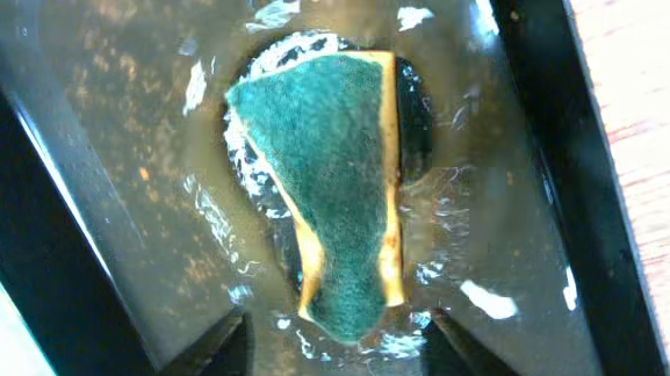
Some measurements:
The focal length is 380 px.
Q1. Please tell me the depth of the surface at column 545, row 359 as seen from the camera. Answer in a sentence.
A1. From where the picture was taken, the surface at column 545, row 359 is about 14.5 cm away.

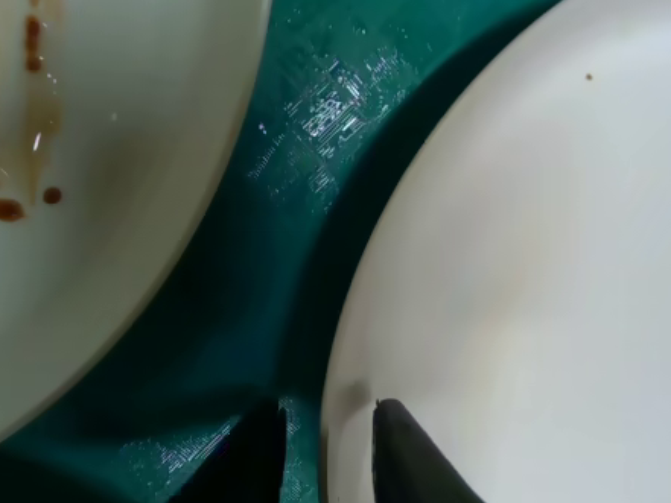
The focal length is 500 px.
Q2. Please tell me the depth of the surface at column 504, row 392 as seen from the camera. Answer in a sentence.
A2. From where the picture was taken, the surface at column 504, row 392 is about 11.1 cm away.

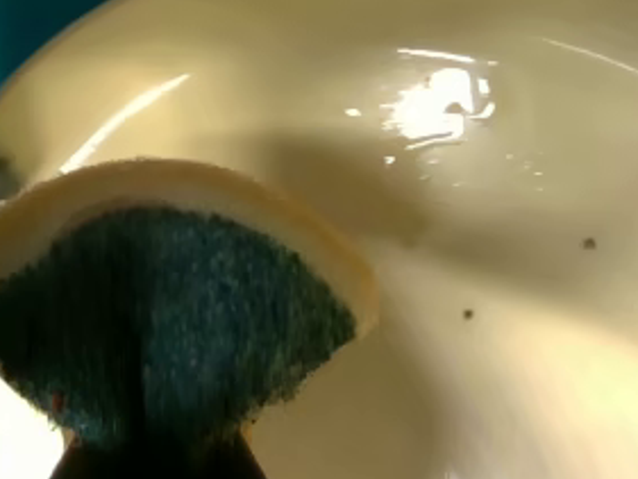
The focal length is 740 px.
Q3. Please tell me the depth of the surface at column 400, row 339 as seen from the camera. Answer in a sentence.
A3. From where the picture was taken, the surface at column 400, row 339 is about 13.1 cm away.

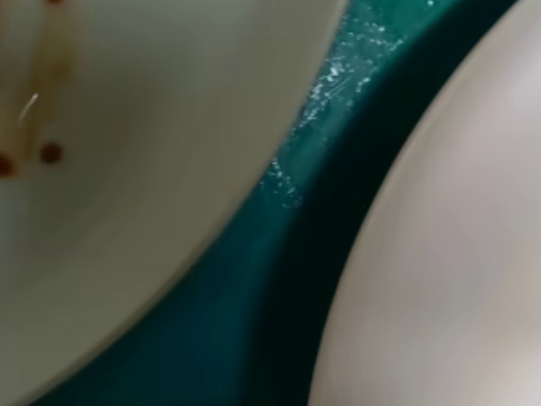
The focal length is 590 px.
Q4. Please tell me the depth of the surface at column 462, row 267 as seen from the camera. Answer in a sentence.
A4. From where the picture was taken, the surface at column 462, row 267 is about 9.9 cm away.

